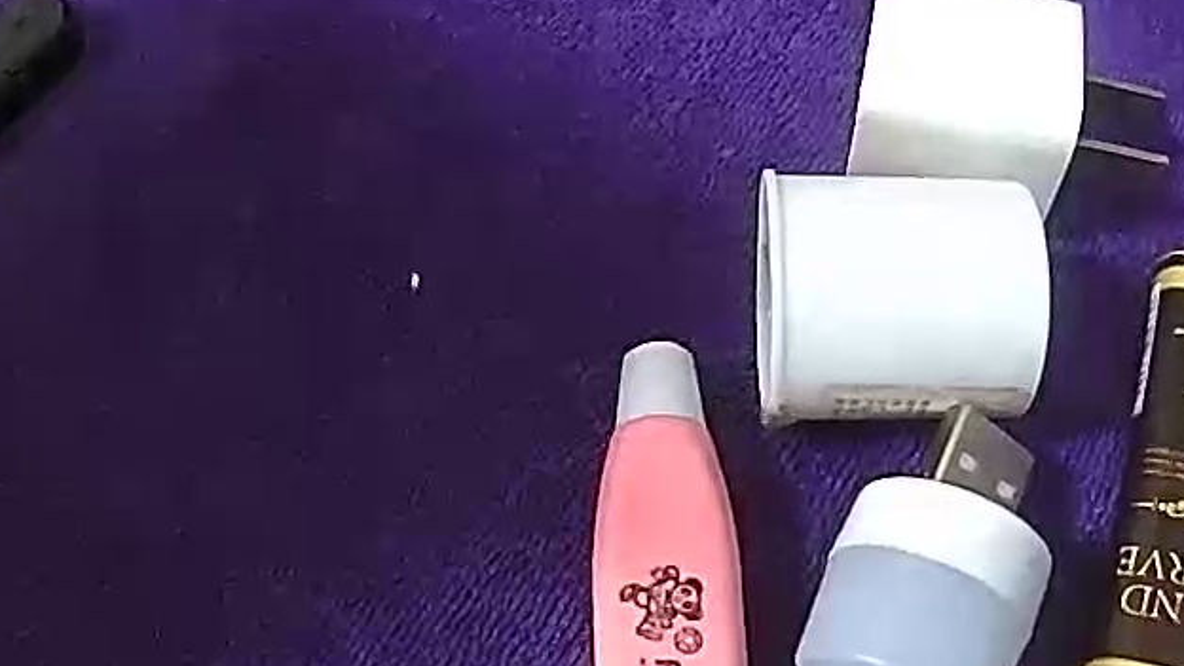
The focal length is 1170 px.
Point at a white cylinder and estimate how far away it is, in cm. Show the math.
Location: (896, 296)
Endpoints: (756, 299), (1050, 299)
Apparent size = 1050 - 756 = 294 px
Actual size ≈ 3.2 cm
Distance = focal length × actual size / apparent size = 1170 × 3.2 / 294 = 12.7 cm
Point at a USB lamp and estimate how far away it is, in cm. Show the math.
Location: (928, 600)
Endpoints: (841, 529), (1036, 614)
Apparent size = √((1036 - 841)² + (614 - 529)²) = 213 px
Actual size ≈ 2.2 cm
Distance = focal length × actual size / apparent size = 1170 × 2.2 / 213 = 12.1 cm
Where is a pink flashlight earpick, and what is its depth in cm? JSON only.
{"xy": [670, 579], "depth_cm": 12.5}
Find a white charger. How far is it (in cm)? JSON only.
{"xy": [964, 71], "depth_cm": 13.8}
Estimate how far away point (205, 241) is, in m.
0.161
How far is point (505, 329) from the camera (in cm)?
15.2
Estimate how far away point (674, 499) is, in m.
0.129
